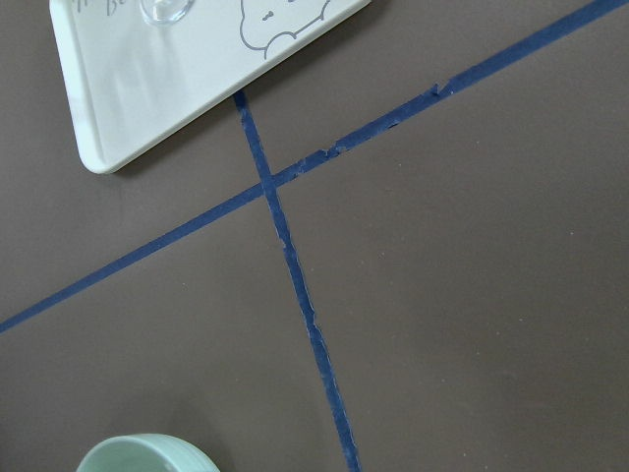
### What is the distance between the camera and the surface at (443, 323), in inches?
10.5 in

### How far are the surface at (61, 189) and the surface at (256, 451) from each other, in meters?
0.309 m

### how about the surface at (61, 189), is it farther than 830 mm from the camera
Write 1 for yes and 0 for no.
0

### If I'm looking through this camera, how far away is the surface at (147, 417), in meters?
0.369 m

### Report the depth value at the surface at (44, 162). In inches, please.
18.0 in

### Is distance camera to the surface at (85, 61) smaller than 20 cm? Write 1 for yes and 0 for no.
0

